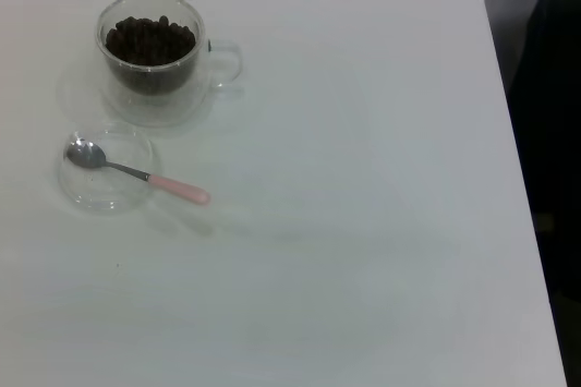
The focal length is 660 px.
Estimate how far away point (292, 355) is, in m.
0.486
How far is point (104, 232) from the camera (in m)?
0.526
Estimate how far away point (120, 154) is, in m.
0.562
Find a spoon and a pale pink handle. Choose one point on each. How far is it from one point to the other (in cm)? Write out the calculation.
Spoon: at (83, 153), depth ≈ 55.9 cm
Pale pink handle: at (186, 191), depth ≈ 54.4 cm
Gap in the image plane ≈ 9.4 cm
Depth gap = 55.9 − 54.4 = 1.5 cm
Straight-line distance = √(gap in the image plane² + depth gap²) = √(9.4² + 1.5²) = 9.5 cm
